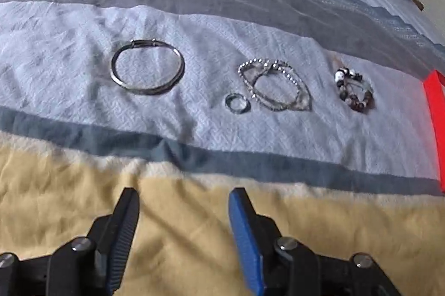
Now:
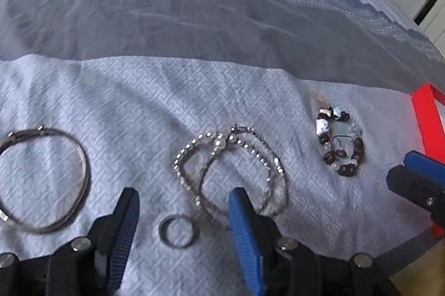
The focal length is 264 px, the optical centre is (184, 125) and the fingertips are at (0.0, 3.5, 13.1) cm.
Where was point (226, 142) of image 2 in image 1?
[270, 67]
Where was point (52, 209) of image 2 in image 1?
[156, 82]
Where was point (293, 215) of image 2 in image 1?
[314, 116]
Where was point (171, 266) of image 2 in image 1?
[231, 120]
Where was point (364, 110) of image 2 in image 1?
[376, 78]
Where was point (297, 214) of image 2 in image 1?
[317, 117]
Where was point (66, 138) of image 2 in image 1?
[170, 48]
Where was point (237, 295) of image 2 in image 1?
[274, 148]
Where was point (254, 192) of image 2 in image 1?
[287, 96]
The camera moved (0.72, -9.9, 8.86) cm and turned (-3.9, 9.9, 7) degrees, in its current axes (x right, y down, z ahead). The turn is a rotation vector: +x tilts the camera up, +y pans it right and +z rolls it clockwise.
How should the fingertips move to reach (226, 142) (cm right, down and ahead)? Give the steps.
Same point in image 1: (270, 67)
Lens distortion: small
With the camera's turn undone = (270, 67) rotated by (3.9, -9.9, -7) degrees = (214, 43)
Parallax in y = 43 − 142 = -99 px
Pixels from centre = 43 − 125 = -82 px
Depth = (focal length × move down − pixels from centre × move ahead) ÷ parallax = (264 × (-9.9) − (-82) × 8.86) ÷ (-99) = (-2613.6 − (-726.52)) ÷ (-99) = -1887.08 ÷ (-99) = 19.1 cm
Right of the camera = (x − centre x) × depth ÷ focal length = (226 − 184) × 19.1 ÷ 264 = 3.0 cm
Down from the camera = (y − centre y) × depth ÷ focal length = (142 − 125) × 19.1 ÷ 264 = 1.2 cm
From the fingertips = (right, down, depth) − fingertips = (3.0, 1.2, 19.1) − (0.0, 3.5, 13.1) = (3.0, -2.3, 6.0) cm
Between the fingers? no
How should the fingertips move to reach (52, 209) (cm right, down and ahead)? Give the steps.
Same point in image 1: (156, 82)
Lens distortion: too large to triangulate
Estimated depth ≈ 13.5 cm
Right of the camera ≈ -7.7 cm
Down from the camera ≈ 4.9 cm
From the fingertips = (right, down, depth) − fingertips = (-7.7, 4.9, 13.5) − (0.0, 3.5, 13.1) = (-7.7, 1.4, 0.4) cm
Between the fingers? no
